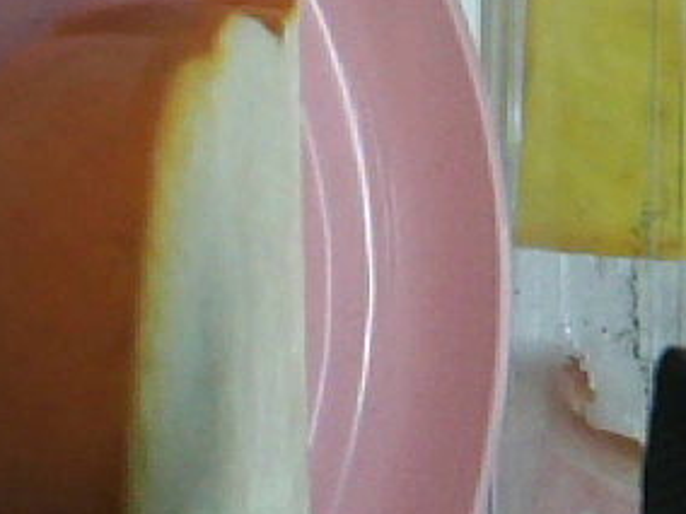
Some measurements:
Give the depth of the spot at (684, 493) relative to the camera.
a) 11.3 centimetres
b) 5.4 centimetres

a

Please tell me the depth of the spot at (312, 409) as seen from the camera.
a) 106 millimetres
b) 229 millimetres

b

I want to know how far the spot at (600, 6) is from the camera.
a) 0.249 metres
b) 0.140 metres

a

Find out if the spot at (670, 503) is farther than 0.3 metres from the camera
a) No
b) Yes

a

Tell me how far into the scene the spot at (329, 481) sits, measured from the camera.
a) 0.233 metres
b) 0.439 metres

a

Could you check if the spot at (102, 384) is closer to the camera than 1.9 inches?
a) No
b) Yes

a

